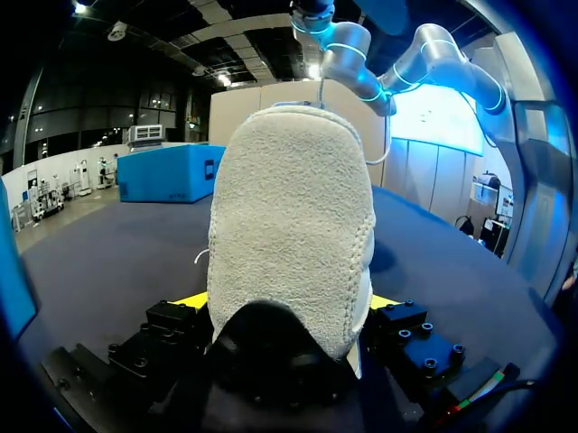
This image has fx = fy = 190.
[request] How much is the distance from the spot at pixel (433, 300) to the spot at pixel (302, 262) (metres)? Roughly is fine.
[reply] 0.16 m
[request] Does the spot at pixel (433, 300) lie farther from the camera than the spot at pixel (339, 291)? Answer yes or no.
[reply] yes
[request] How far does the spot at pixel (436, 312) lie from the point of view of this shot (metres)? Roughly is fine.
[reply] 0.12 m
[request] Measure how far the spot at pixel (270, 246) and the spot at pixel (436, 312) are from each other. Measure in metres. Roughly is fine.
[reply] 0.16 m
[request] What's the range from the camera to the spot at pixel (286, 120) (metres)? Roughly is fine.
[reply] 0.08 m
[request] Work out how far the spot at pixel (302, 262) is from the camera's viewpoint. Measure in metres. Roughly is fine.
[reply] 0.07 m
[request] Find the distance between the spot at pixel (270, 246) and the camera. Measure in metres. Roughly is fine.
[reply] 0.07 m
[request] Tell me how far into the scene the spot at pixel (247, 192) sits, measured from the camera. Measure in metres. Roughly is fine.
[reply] 0.08 m
